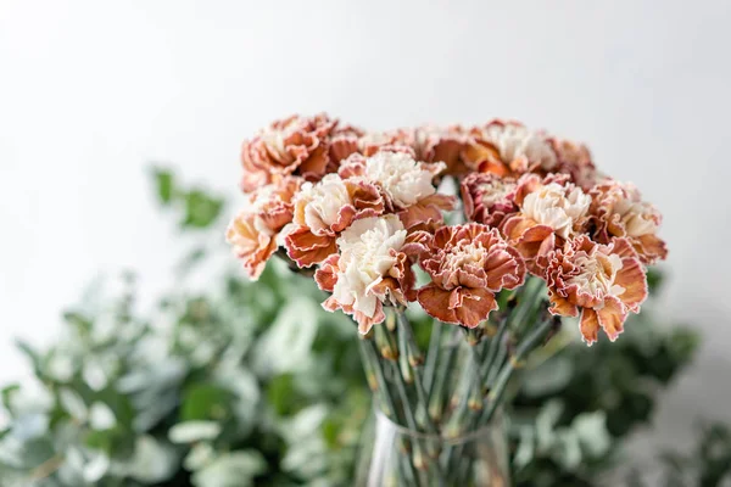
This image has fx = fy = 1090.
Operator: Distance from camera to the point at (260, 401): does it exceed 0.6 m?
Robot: yep
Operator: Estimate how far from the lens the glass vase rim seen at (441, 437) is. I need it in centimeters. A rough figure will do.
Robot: 80
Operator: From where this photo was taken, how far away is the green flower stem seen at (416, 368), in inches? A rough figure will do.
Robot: 29
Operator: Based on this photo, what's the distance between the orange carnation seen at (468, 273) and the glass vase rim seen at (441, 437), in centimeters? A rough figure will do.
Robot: 19
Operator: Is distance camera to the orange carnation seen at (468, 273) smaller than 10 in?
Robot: nope
